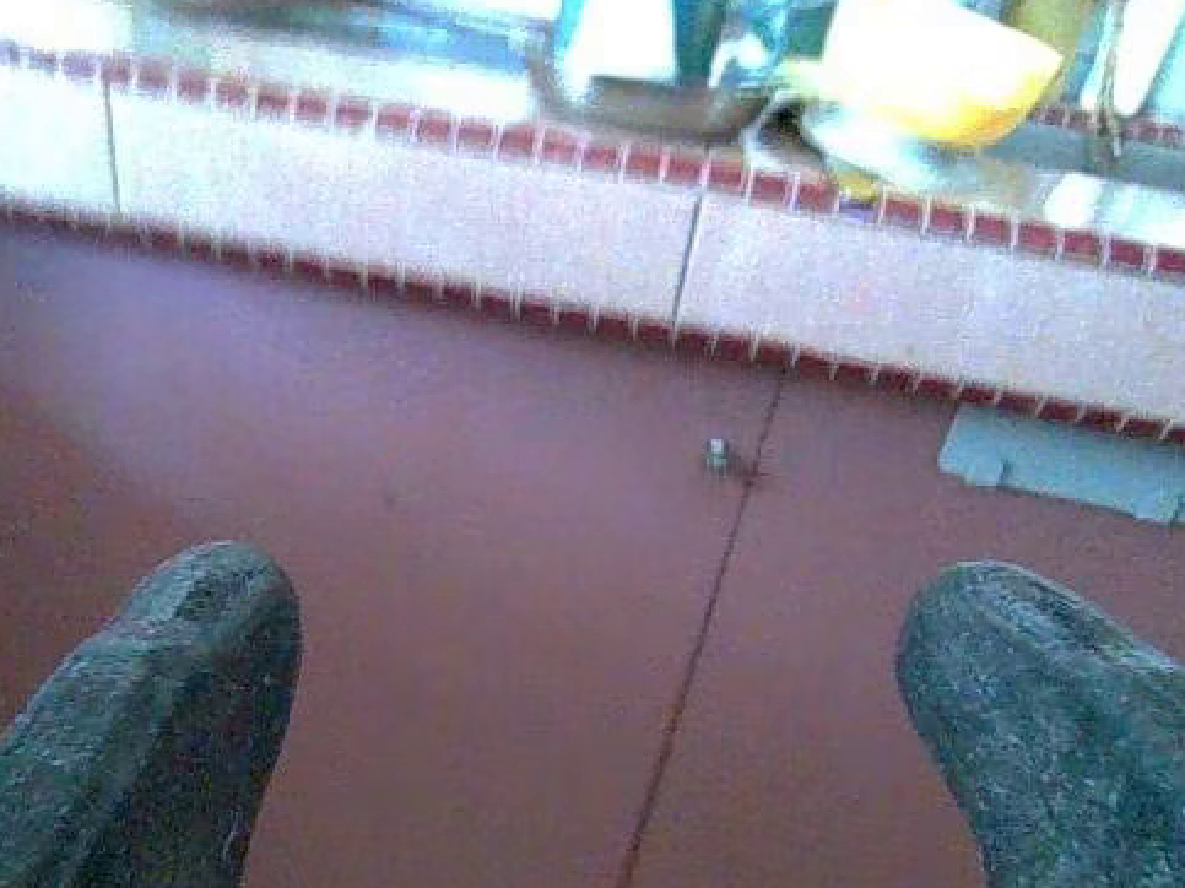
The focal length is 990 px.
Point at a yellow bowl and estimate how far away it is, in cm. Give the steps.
Location: (948, 72)
Opposite edges: (833, 23), (1028, 111)
Span in the image = sqrt((1028 - 833)^2 + (111 - 23)^2) = 214 px
Actual span ≈ 10.0 cm
Distance = focal length * actual span / span in the image = 990 * 10.0 / 214 = 46.3 cm
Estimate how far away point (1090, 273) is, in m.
0.43
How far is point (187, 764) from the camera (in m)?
0.07
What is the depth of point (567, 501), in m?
0.61
